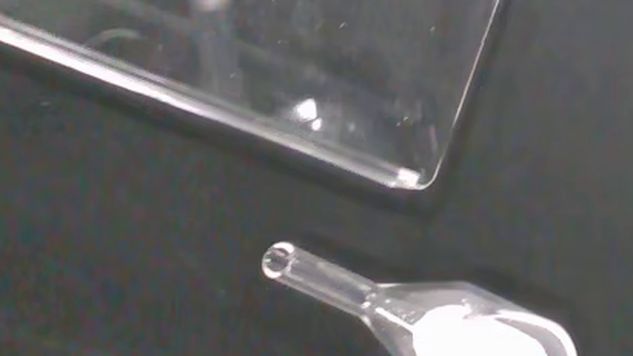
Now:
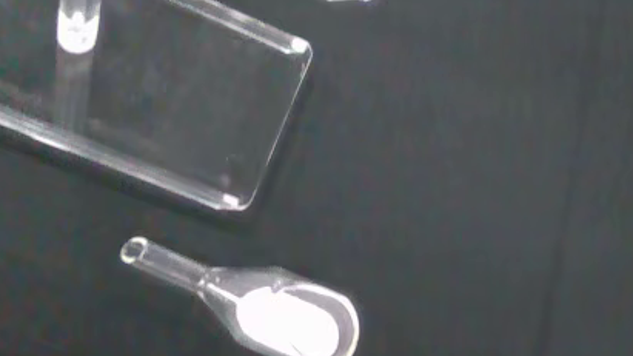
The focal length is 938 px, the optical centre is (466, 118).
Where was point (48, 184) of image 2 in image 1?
[173, 161]
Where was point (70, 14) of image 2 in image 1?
out of view
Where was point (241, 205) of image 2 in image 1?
[421, 183]
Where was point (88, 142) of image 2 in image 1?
[225, 104]
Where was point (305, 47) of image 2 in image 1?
out of view
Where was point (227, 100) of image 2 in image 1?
[401, 39]
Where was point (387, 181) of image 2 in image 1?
[618, 146]
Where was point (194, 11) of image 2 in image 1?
out of view
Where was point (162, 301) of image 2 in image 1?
[320, 319]
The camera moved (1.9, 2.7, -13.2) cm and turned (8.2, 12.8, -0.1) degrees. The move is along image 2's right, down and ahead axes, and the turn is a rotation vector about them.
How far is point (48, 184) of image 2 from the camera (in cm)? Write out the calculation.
Same point in image 1: (173, 161)
Lens distortion: small
Without the rotation = (173, 161) rotated by (-8.2, -12.8, 0.1) degrees = (-87, 309)
Parallax in x = -87 − 48 = -135 px
Pixels from centre = -87 − 466 = -553 px
Depth = (focal length × move right − pixels from centre × move ahead) / parallax = (938 × 1.9 − (-553) × (-13.2)) / (-135) = (1782.2 − 7299.6) / (-135) = -5517.4 / (-135) = 40.9 cm
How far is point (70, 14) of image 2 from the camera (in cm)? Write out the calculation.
Same point in image 1: out of view, so can't triangulate
Depth ≈ 40.9 cm
